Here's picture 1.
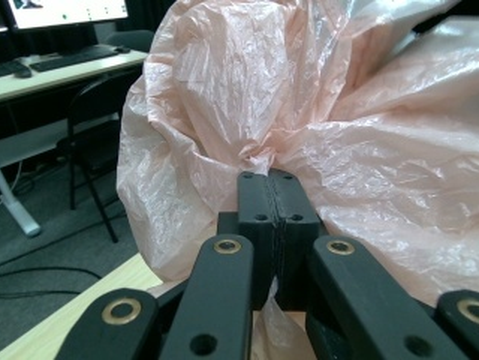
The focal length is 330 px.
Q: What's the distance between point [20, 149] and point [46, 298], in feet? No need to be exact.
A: 3 feet
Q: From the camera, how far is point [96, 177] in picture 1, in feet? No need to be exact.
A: 7 feet
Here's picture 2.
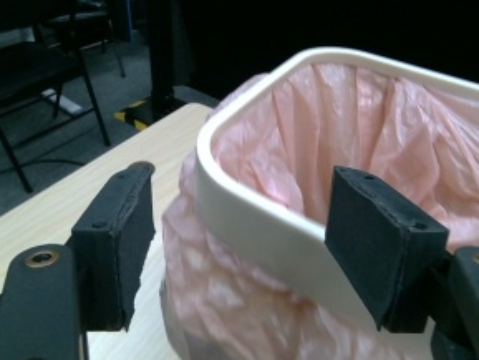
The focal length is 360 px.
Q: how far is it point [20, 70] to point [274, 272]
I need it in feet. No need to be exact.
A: 5 feet
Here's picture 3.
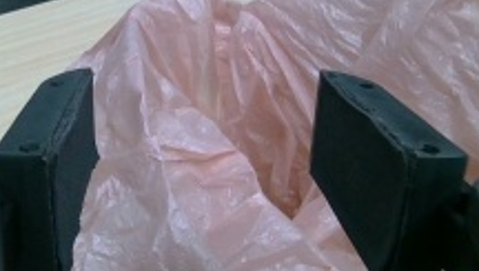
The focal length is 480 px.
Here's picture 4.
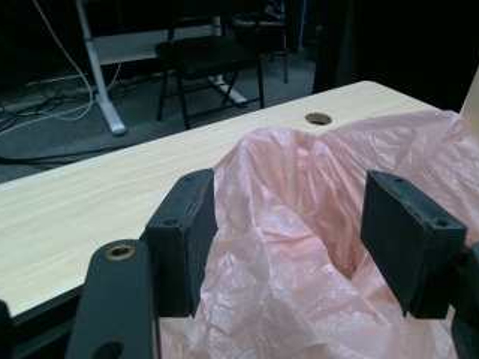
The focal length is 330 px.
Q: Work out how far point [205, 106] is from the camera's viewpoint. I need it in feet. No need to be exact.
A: 6 feet
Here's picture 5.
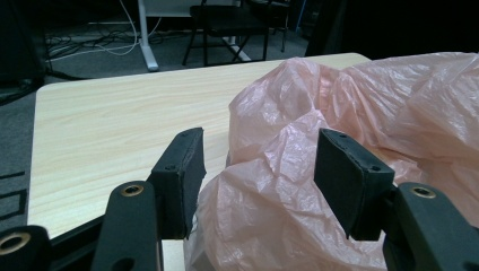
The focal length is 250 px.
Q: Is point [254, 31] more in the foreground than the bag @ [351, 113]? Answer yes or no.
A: no
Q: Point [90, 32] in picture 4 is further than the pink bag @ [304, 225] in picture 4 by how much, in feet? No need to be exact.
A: 5 feet
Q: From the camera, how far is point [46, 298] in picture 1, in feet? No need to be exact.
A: 4 feet
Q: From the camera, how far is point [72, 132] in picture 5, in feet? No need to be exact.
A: 1 foot
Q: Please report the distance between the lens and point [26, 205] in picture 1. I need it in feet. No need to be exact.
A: 6 feet
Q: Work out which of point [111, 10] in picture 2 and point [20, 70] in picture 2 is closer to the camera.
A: point [20, 70] in picture 2
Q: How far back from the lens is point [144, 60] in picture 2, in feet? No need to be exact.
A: 8 feet
